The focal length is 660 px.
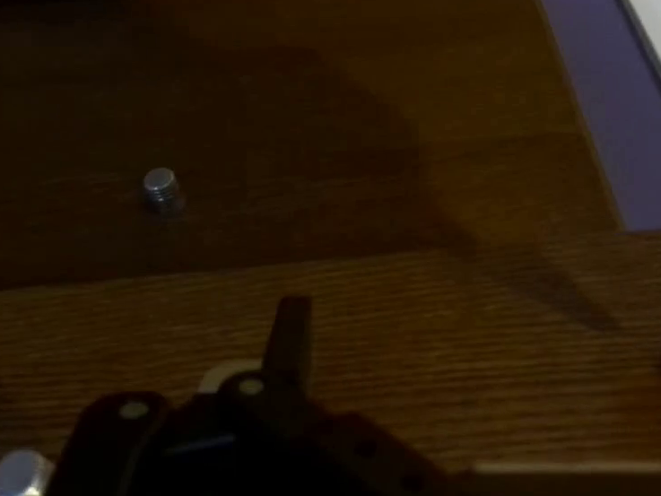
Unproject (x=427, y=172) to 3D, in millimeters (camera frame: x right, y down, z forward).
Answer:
(48, -37, 324)

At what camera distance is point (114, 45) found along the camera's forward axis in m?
0.433

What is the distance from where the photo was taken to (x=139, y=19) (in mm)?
451

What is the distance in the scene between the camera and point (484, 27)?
0.404 m

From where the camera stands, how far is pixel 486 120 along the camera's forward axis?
1.132ft

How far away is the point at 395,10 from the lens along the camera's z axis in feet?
1.396

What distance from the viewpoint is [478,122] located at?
13.57 inches

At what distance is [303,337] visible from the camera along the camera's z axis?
138mm

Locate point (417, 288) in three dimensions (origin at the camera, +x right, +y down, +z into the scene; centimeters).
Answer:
(3.5, 1.6, 26.3)

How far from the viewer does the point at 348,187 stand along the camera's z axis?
1.063 ft

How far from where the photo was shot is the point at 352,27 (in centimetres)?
41.8

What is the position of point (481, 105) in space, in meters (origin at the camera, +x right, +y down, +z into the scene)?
(0.082, -0.078, 0.355)
